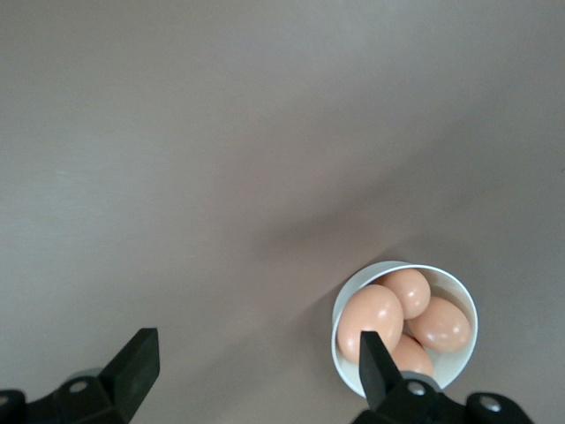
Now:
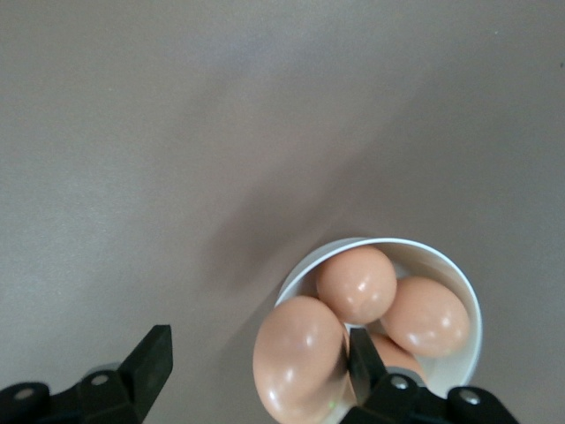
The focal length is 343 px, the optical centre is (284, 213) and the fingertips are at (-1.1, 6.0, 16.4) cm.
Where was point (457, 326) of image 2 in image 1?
[463, 334]
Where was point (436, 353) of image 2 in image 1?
[443, 349]
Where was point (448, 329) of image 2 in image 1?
[456, 335]
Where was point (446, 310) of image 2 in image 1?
[457, 322]
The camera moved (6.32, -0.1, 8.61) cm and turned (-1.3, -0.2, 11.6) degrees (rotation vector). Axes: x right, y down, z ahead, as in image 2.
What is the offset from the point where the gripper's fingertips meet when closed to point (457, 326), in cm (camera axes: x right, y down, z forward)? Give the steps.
Same point in image 1: (463, 334)
Lens distortion: small
With the camera's turn undone = (463, 334) rotated by (1.3, 0.2, -11.6) degrees = (483, 287)
Disparity in y = 287 − 326 = -39 px
Pixels from centre = 287 − 213 = 74 px
Depth = (focal length × move down − pixels from centre × move ahead) / disparity = (343 × (-0.1) − 74 × 8.61) / (-39) = (-34.3 − 637.14) / (-39) = -671.44 / (-39) = 17.2 cm
Right of the camera = (x − centre x) × depth / focal length = (457 − 284) × 17.2 / 343 = 8.7 cm
Down from the camera = (y − centre y) × depth / focal length = (326 − 213) × 17.2 / 343 = 5.7 cm
Offset = (right, down, depth) − fingertips = (8.7, 5.7, 17.2) − (-1.1, 6.0, 16.4) = (9.8, -0.3, 0.8) cm
Between the fingers? no
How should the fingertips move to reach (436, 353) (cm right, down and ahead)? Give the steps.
Same point in image 1: (443, 349)
Lens distortion: small
With the camera's turn undone = (443, 349) rotated by (1.3, 0.2, -11.6) degrees = (466, 306)
Disparity in y = 306 − 353 = -47 px
Pixels from centre = 306 − 213 = 93 px
Depth = (focal length × move down − pixels from centre × move ahead) / disparity = (343 × (-0.1) − 93 × 8.61) / (-47) = (-34.3 − 800.73) / (-47) = -835.03 / (-47) = 17.8 cm
Right of the camera ≈ 8.0 cm
Down from the camera ≈ 7.4 cm
Offset = (right, down, depth) − fingertips = (8.0, 7.4, 17.8) − (-1.1, 6.0, 16.4) = (9.1, 1.4, 1.4) cm
Between the fingers? no
